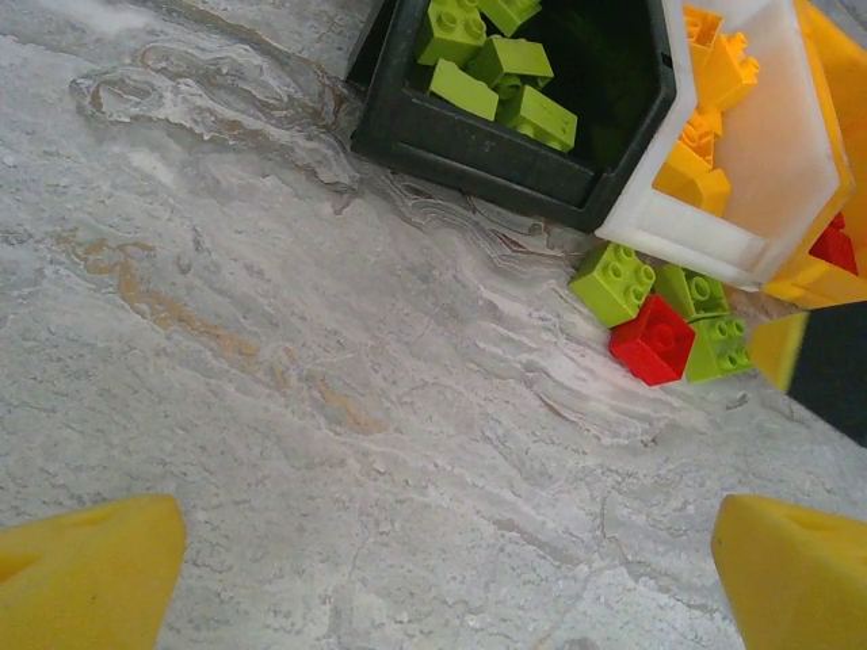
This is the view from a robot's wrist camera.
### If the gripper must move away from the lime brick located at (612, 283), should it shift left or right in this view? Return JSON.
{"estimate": "left"}

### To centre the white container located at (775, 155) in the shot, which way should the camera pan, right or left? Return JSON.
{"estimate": "right"}

